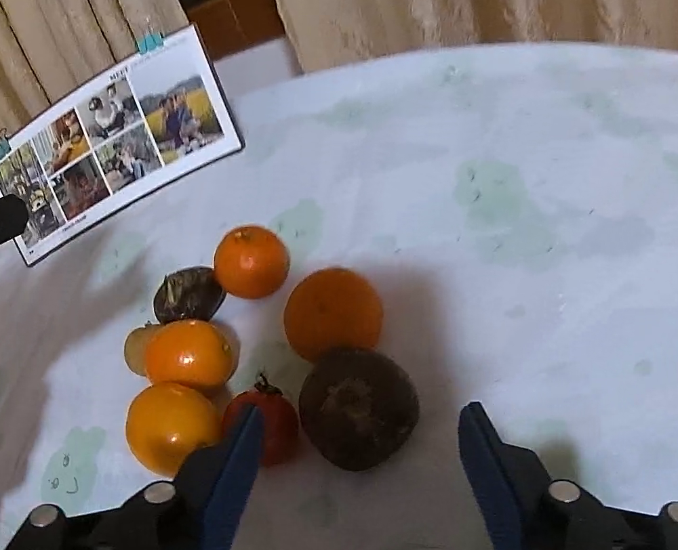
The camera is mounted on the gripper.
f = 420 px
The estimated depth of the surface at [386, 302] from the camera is 7.4 inches.
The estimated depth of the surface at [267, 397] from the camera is 5.6 inches.
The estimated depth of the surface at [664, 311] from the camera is 5.3 inches.
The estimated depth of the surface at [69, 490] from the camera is 6.1 inches.
